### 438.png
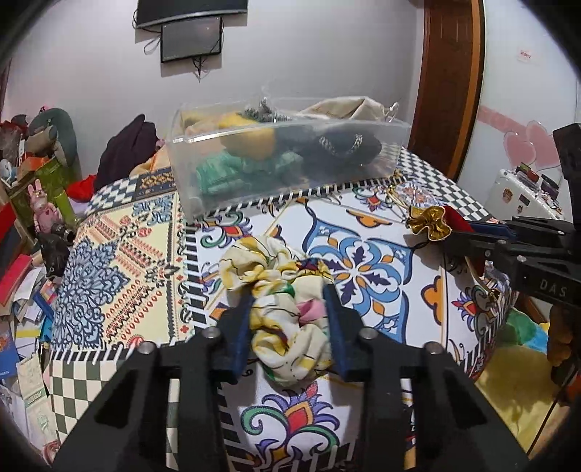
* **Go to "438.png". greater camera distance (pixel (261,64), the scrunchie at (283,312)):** Pixel (261,64)
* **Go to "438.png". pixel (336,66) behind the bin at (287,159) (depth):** 47 inches
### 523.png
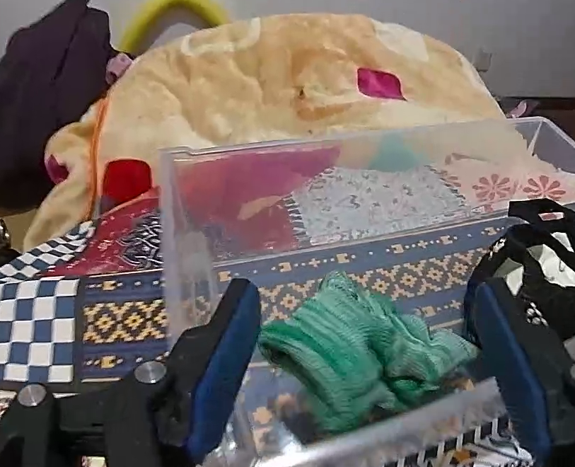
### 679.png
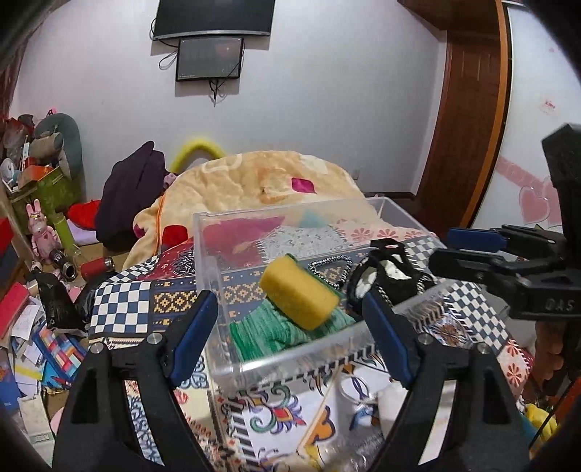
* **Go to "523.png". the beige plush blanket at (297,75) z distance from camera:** 27 inches
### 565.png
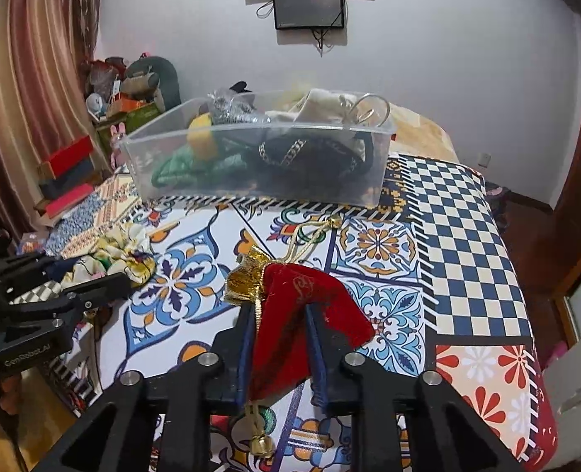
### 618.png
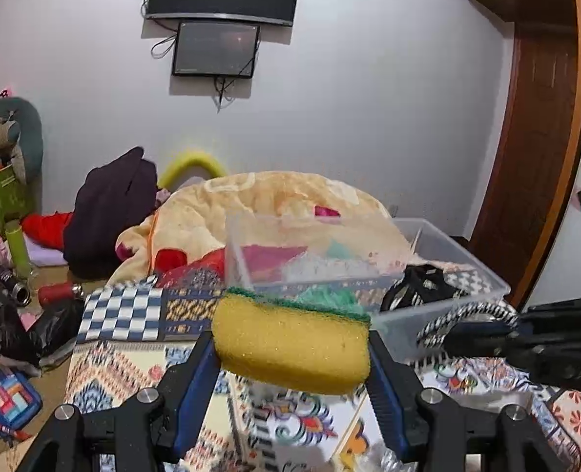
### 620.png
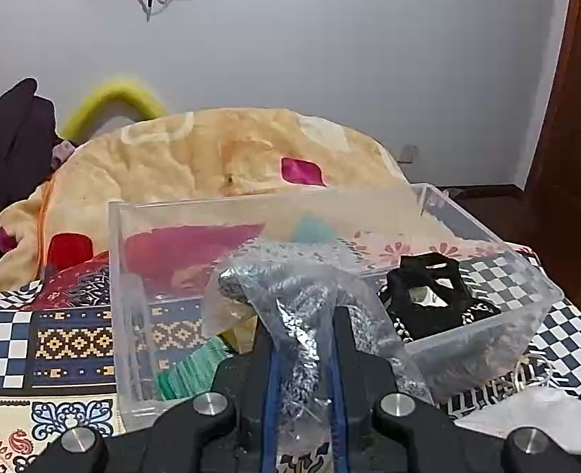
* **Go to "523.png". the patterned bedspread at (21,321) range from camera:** 9 inches
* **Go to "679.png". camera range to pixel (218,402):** 5 inches
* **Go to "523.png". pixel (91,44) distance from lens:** 28 inches
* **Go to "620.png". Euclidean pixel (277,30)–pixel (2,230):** 49 inches
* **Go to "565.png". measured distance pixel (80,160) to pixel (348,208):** 49 inches
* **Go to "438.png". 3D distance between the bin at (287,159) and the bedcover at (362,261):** 4 inches
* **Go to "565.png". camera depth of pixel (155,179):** 9 inches
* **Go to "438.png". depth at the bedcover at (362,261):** 6 inches
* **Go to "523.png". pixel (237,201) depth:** 10 inches
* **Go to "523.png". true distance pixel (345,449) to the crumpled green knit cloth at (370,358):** 2 inches
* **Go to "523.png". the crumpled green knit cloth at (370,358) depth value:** 6 inches
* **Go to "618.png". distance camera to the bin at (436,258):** 14 inches
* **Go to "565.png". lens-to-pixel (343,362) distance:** 3 inches
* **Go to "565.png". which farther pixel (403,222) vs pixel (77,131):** Pixel (77,131)
